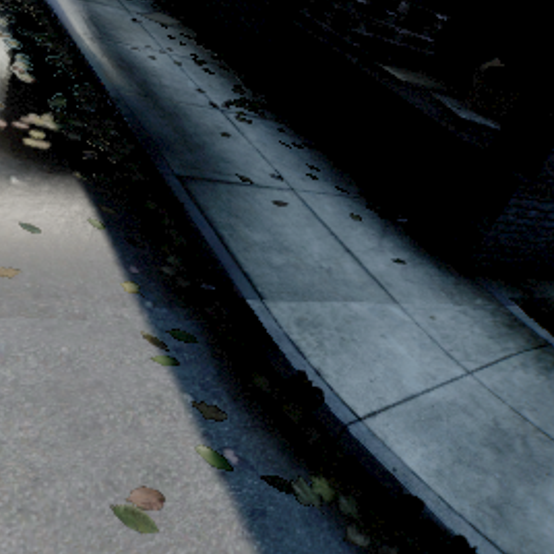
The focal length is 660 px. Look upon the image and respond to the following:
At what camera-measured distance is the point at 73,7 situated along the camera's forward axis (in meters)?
9.30

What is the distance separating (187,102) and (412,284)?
11.6 feet

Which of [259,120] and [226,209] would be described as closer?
[226,209]

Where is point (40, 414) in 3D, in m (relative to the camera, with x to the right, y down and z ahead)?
(-1.25, 0.72, 3.37)

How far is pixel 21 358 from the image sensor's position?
3.61 meters

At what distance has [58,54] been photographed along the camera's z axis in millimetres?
7965

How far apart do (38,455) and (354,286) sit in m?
3.08

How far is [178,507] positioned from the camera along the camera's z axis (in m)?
3.30

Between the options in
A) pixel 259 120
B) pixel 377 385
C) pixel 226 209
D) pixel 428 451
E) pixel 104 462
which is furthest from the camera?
pixel 259 120

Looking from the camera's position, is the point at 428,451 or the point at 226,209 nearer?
the point at 428,451

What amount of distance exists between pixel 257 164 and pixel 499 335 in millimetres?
2832

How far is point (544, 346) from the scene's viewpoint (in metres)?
6.05

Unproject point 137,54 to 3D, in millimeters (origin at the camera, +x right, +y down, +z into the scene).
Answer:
(-1895, -2995, 8533)

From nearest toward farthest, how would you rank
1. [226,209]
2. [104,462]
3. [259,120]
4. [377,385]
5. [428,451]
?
1. [104,462]
2. [428,451]
3. [377,385]
4. [226,209]
5. [259,120]

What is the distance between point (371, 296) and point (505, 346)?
3.86 feet

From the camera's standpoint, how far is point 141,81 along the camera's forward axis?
7.70 metres

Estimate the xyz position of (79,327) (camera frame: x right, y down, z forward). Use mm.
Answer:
(-1252, 311, 4032)

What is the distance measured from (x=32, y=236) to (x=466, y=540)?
331cm

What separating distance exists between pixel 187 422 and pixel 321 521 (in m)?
0.88

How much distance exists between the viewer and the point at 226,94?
28.1 feet

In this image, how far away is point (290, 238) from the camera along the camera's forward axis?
579 cm

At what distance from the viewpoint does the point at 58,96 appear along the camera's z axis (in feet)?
22.5

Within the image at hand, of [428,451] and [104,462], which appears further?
[428,451]
